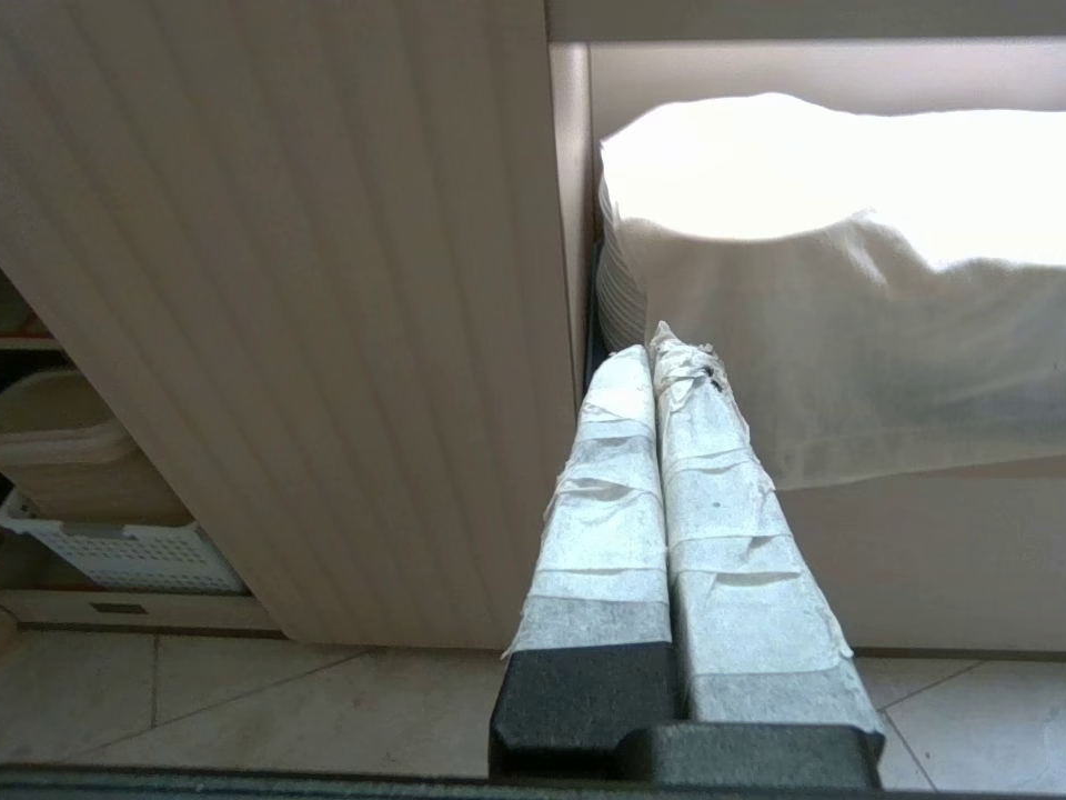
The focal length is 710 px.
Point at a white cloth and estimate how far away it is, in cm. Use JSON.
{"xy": [983, 287], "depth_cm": 55.5}
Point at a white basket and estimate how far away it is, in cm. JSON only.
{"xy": [133, 557], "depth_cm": 86.9}
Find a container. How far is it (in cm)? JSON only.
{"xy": [50, 437], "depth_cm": 74.0}
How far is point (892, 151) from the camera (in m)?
0.625
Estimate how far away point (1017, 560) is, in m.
0.728
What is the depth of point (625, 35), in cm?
36.2
